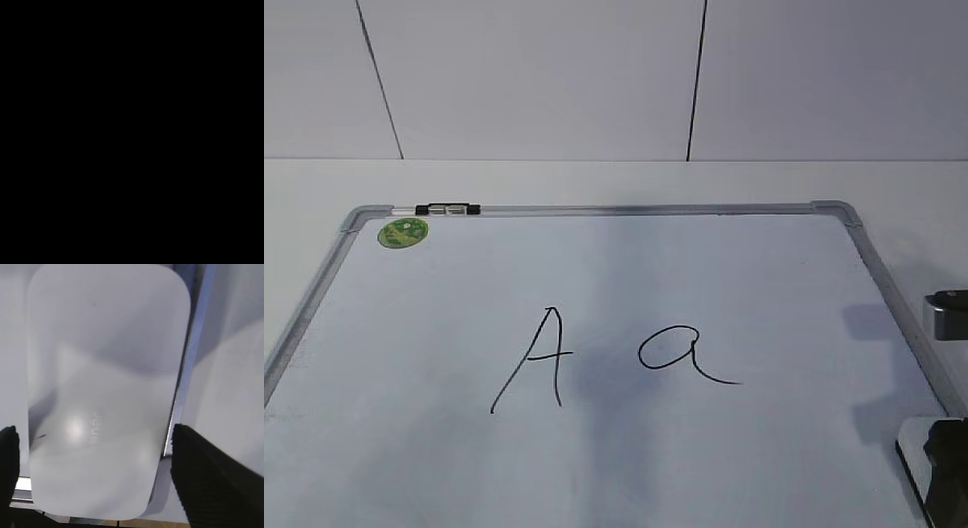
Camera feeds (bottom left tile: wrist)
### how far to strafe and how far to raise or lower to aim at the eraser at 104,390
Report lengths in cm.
0.4 centimetres right, 2.6 centimetres up.

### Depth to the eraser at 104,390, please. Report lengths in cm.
About 11.0 centimetres.

